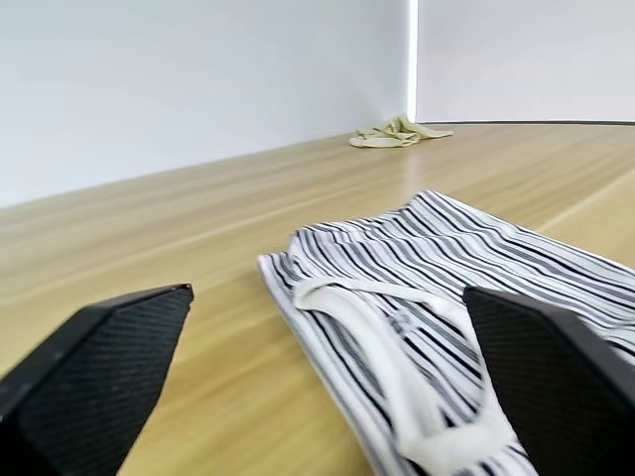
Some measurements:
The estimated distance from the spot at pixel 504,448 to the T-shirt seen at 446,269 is 14.4 cm.
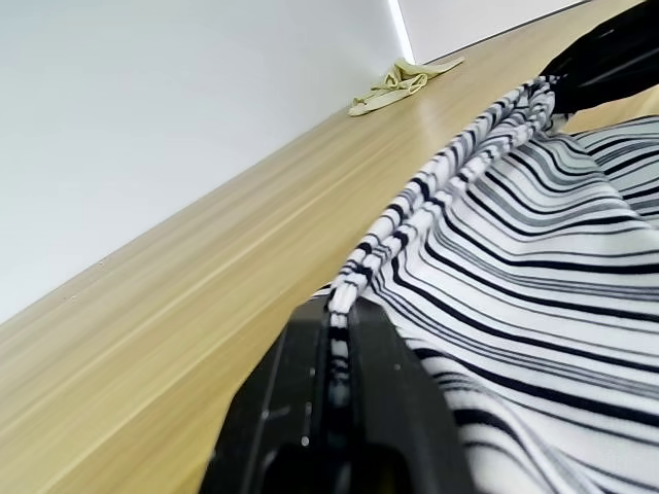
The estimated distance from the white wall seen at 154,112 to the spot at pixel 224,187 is 17.1 cm.
